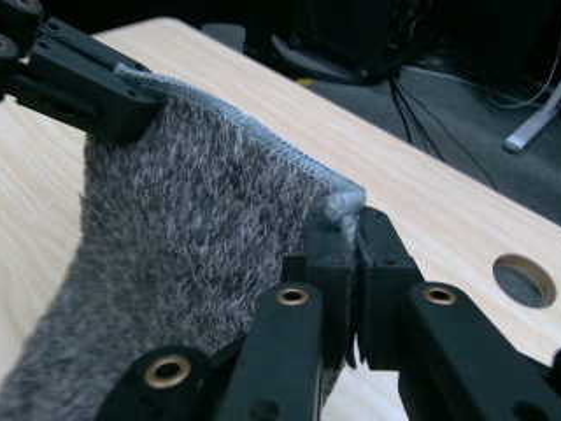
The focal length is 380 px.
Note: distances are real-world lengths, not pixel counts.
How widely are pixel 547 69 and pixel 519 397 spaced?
220.5cm

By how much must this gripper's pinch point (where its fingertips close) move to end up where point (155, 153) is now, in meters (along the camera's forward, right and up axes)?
(0.038, -0.065, 0.028)

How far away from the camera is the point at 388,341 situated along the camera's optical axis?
78mm

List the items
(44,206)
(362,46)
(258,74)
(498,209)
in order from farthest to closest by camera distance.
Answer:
(362,46) → (258,74) → (498,209) → (44,206)

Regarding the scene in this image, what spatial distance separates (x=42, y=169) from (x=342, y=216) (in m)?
0.318

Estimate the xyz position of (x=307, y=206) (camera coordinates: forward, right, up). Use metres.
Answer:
(0.107, 0.008, 0.001)

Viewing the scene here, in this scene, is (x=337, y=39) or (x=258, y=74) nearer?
(x=258, y=74)

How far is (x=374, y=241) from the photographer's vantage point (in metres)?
0.085

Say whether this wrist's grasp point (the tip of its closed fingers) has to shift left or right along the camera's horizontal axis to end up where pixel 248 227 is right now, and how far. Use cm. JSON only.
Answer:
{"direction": "left", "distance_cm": 2.8}

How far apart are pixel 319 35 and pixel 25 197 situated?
1.398 metres

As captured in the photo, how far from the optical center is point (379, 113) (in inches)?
64.57

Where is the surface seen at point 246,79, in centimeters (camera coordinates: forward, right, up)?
(44.5, -3.9, 15.1)

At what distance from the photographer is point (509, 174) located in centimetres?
143.9

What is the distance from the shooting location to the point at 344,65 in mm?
1541

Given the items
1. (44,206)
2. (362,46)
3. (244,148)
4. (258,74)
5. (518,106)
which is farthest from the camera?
(518,106)

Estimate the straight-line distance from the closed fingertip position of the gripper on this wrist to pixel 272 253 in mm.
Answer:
24

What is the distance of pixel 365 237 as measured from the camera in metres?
0.088

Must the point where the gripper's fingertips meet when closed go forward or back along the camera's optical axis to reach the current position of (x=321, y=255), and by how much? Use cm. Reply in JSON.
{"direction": "back", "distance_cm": 3.2}

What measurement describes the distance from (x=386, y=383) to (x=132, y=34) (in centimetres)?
49.1

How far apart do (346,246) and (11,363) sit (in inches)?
9.14

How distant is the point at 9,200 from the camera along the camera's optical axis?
0.304 metres

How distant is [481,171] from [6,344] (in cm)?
155.4

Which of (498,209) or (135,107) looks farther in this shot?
(498,209)

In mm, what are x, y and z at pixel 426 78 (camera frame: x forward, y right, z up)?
(1896, 752, 679)

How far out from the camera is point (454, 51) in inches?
70.52

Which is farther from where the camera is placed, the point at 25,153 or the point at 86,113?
the point at 25,153

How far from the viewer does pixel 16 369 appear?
22.3 cm
